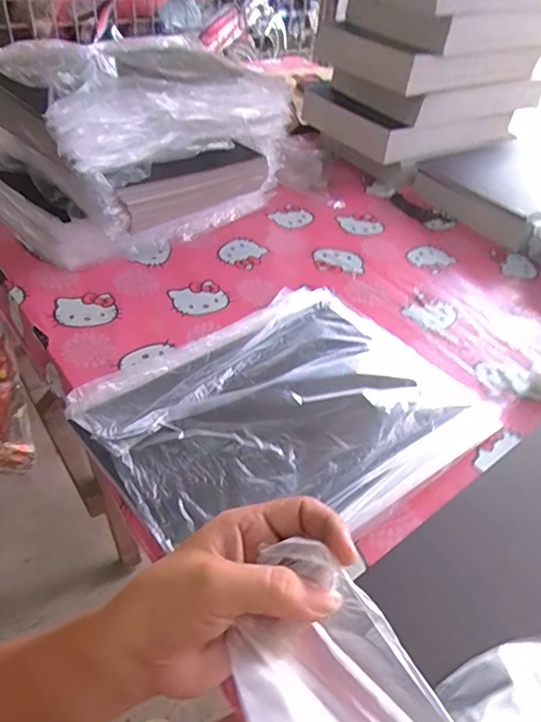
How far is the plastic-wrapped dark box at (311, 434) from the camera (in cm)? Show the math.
Endpoints: (67, 399), (501, 426)
Physical size ≈ 48.0 cm
Apparent size = √((501 - 67)² + (426 - 399)²) = 435 px
Focal length ≈ 530 px
Depth = focal length × physical size / apparent size = 530 × 48.0 / 435 = 58.5 cm
